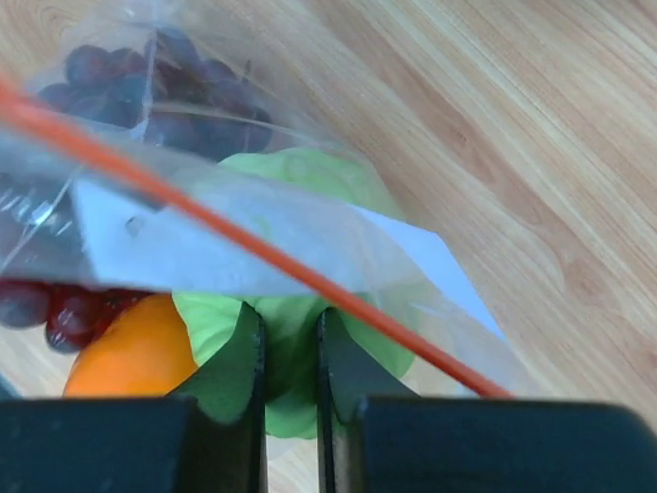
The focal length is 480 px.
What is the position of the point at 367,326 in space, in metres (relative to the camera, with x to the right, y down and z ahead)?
(0.010, 0.021, 0.128)

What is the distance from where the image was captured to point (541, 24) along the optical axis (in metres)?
0.209

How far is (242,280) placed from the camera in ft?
0.385

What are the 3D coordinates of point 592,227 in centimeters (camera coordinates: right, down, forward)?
(11.6, -0.8, 21.8)

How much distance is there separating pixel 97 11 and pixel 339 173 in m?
0.169

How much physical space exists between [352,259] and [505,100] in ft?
0.427

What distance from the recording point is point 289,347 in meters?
0.119

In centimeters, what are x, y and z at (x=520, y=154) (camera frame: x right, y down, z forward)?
(8.4, -4.0, 21.7)

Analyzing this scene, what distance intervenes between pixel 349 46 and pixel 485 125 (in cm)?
7.0

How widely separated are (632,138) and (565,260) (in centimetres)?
5.8

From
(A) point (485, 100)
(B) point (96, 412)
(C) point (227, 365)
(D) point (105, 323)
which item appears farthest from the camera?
(A) point (485, 100)

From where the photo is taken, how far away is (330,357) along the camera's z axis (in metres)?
0.098

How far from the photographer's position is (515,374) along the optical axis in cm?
22.8

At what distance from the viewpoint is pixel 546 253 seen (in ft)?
0.726

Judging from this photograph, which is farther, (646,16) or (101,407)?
(646,16)

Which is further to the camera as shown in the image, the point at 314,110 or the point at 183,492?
the point at 314,110

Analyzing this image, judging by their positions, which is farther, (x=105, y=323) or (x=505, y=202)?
(x=505, y=202)

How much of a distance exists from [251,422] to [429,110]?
18.0cm

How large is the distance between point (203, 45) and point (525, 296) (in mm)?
188

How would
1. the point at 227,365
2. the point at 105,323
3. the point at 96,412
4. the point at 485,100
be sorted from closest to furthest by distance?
the point at 96,412, the point at 227,365, the point at 105,323, the point at 485,100

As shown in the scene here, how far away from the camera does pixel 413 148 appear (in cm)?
22.1

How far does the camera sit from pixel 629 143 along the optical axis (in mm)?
212

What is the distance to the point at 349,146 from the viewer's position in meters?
0.224
